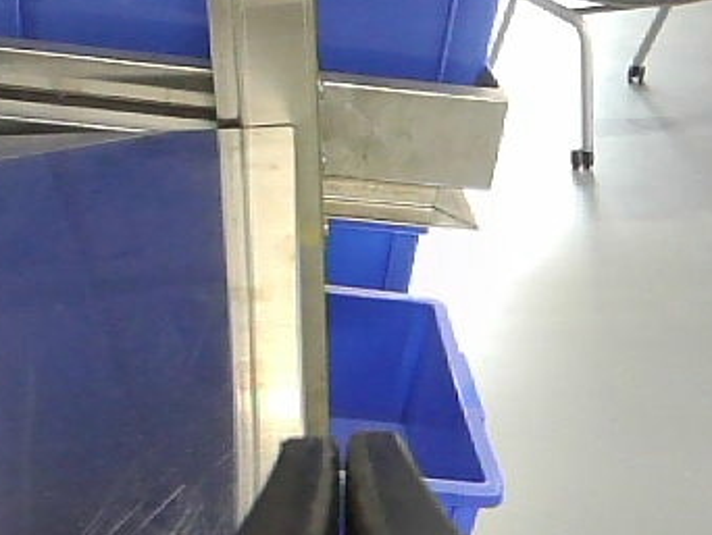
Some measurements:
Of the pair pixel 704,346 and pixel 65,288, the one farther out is pixel 704,346.
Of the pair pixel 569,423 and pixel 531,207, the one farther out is pixel 531,207.
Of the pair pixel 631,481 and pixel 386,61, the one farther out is pixel 631,481.
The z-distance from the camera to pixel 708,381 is 1.7 metres.
